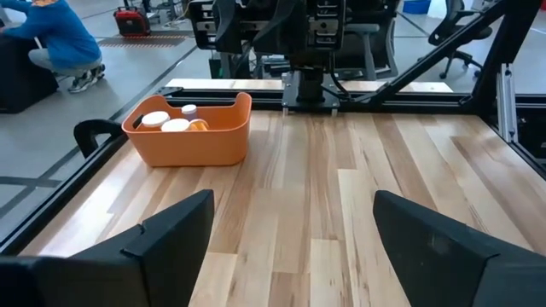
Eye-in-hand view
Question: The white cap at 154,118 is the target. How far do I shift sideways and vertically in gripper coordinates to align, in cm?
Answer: Shift 21.6 cm left and 4.6 cm down.

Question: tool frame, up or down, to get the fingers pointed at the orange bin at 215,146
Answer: It's down.

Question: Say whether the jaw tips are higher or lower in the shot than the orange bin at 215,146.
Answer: In the shot, the jaw tips appear lower than the orange bin at 215,146.

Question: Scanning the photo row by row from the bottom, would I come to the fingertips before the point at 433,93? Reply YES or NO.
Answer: YES.

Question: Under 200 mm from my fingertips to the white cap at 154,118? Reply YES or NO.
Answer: NO

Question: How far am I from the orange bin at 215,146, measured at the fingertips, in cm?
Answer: 34.1 cm away.

